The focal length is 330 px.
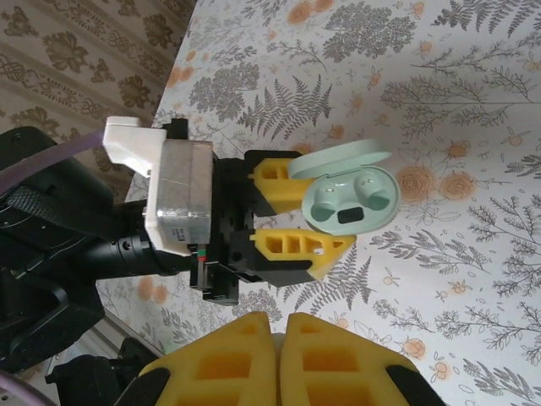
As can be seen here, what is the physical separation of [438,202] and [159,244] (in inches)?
11.01

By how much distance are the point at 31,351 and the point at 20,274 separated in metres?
0.063

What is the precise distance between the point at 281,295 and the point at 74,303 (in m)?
0.233

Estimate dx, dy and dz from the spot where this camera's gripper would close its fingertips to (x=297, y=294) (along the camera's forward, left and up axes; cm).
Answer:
(29.4, -2.8, -7.2)

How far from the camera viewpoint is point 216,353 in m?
0.071

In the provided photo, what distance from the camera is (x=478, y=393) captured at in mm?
275

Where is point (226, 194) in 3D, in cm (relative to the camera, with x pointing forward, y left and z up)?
(21.7, 3.0, 0.6)

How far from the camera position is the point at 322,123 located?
1.405ft

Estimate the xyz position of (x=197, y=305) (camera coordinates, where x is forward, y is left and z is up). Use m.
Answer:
(0.467, 0.107, -0.146)

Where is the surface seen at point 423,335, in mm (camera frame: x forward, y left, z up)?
(308, -141, -125)

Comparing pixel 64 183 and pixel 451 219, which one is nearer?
pixel 64 183

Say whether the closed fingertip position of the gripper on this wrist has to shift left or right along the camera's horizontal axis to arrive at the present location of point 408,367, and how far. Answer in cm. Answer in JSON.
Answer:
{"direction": "right", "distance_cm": 2.5}

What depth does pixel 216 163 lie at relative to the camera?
8.49 inches

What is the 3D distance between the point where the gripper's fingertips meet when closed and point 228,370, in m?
0.024

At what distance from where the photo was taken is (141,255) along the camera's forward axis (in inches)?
8.61

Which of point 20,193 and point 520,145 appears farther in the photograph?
point 520,145

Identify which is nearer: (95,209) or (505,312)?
(95,209)

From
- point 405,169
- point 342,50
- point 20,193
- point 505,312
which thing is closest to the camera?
point 20,193

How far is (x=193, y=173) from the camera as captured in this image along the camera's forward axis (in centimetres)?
15.2

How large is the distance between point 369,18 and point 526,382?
427mm

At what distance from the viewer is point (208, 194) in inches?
5.87

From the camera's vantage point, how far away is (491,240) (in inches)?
11.69

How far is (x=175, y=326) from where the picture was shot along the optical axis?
481 millimetres

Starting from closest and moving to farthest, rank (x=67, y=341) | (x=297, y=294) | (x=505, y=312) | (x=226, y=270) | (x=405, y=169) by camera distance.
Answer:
(x=226, y=270) < (x=67, y=341) < (x=505, y=312) < (x=405, y=169) < (x=297, y=294)

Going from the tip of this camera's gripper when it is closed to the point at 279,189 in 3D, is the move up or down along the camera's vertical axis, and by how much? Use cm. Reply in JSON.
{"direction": "up", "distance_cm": 4.4}

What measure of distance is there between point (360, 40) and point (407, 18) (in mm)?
60

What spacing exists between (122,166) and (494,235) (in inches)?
26.06
